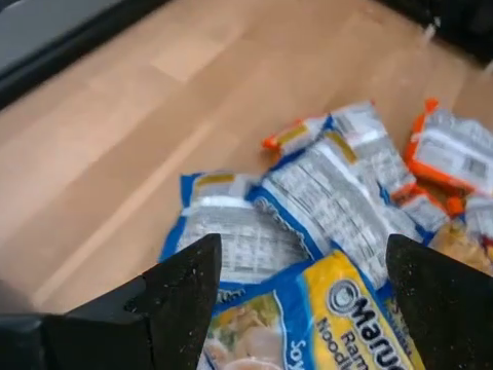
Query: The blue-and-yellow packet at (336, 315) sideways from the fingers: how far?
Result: Right 29 millimetres
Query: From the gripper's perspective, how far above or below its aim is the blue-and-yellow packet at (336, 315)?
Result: Down 86 millimetres
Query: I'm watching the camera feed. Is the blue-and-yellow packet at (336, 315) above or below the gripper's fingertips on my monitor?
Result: Below
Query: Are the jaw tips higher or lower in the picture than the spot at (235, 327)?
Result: Higher
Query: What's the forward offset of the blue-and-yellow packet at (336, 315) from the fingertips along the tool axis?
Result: Approximately 67 millimetres
